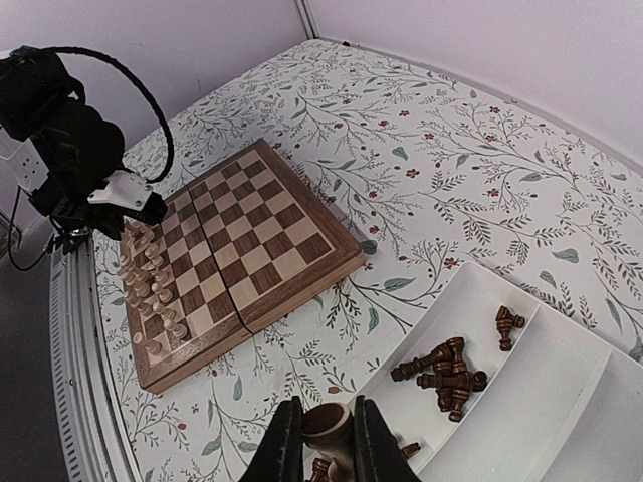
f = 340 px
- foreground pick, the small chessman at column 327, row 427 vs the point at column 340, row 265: the small chessman at column 327, row 427
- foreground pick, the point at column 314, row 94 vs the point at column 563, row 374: the point at column 563, row 374
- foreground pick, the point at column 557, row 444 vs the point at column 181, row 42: the point at column 557, row 444
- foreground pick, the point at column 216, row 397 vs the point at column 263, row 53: the point at column 216, row 397
